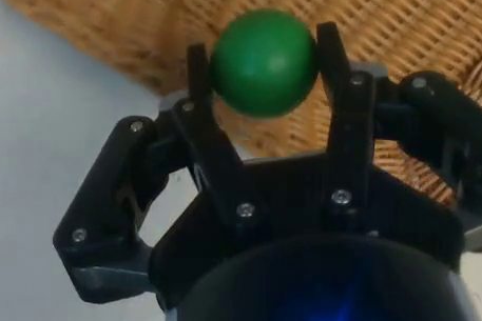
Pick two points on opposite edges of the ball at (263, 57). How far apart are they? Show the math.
Physical size ~ 3.6 cm
Endpoints: (263, 9), (263, 117)
Size in pixels = 117 - 9 = 108 px
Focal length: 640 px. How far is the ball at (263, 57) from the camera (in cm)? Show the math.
Depth = focal length * physical size / size in pixels = 640 * 3.6 / 108 = 21.3 cm
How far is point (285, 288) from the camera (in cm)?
11.2
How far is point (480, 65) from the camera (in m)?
0.38
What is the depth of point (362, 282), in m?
0.11
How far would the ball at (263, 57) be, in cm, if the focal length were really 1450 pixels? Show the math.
Depth = focal length * physical size / size in pixels = 1450 * 3.6 / 108 = 48.3 cm
